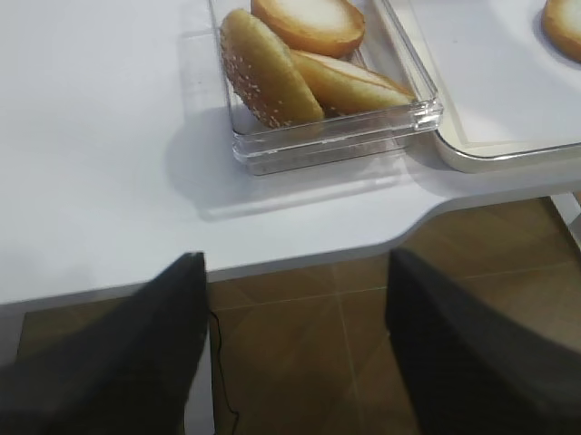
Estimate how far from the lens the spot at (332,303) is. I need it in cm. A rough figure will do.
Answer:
108 cm.
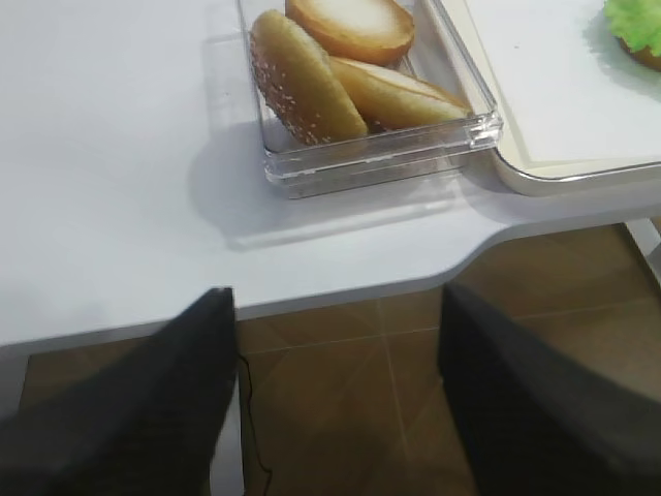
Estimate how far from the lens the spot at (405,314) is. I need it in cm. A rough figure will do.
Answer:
112 cm.
